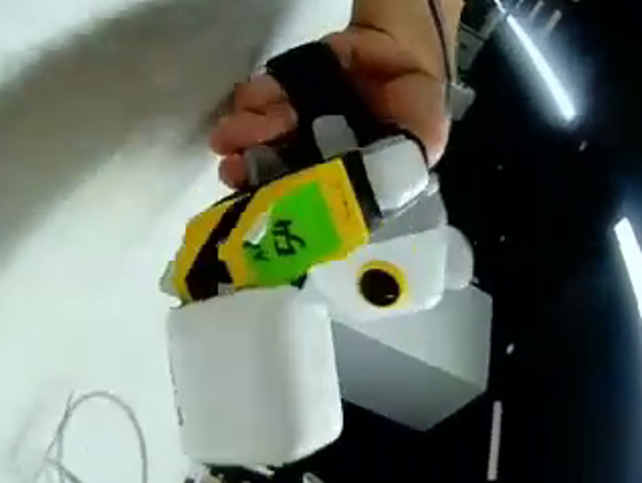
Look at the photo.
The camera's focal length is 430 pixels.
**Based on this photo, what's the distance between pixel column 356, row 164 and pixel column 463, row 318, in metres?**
3.300 m.

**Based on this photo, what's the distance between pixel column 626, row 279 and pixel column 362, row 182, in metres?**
2.820 m.

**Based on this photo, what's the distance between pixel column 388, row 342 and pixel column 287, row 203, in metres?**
2.904 m.

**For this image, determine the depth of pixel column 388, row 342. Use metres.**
2.901 m.

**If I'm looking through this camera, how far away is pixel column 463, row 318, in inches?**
126.2 in.

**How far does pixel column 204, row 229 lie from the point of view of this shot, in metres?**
0.137 m.

